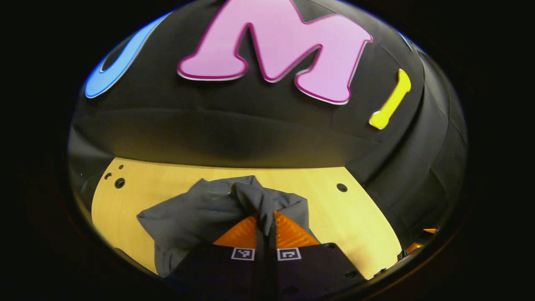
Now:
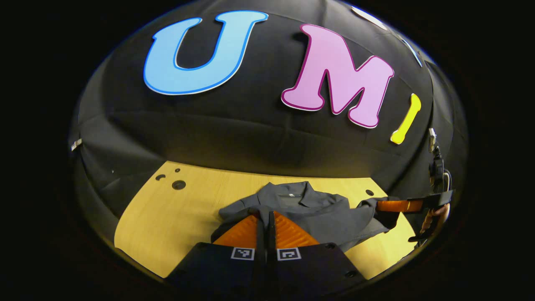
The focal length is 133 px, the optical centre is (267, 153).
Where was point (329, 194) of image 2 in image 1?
[282, 192]
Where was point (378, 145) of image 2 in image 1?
[352, 129]
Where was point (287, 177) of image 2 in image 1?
[232, 170]
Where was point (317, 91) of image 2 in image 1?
[233, 52]
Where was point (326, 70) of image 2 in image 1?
[248, 24]
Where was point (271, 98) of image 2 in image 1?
[172, 75]
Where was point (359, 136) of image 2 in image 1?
[321, 116]
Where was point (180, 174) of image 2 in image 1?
[123, 171]
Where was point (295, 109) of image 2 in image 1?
[201, 81]
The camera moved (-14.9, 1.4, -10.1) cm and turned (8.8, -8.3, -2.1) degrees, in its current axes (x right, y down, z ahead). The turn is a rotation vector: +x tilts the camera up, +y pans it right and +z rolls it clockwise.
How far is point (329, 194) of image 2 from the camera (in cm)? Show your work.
Match in image 1: (282, 192)
Lens distortion: too large to triangulate
Depth by eye ~ 46.4 cm
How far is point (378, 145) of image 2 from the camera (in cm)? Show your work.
Match in image 1: (352, 129)
Lens distortion: too large to triangulate
Depth by eye ~ 42.0 cm
